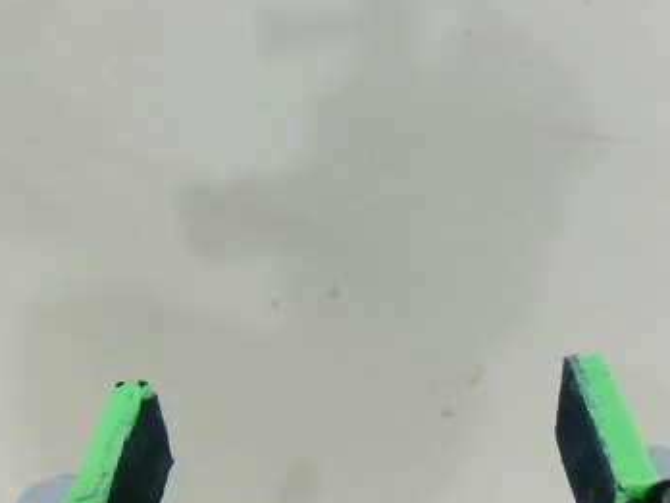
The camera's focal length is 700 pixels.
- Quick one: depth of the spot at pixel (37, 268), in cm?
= 29.4
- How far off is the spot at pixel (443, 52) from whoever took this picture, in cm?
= 27.0
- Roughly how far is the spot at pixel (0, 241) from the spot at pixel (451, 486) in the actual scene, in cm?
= 24.4
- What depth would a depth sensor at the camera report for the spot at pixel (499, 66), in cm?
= 27.1
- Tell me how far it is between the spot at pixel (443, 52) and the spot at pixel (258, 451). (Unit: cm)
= 20.0
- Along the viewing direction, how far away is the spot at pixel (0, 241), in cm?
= 29.0
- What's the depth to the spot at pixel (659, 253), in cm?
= 29.7
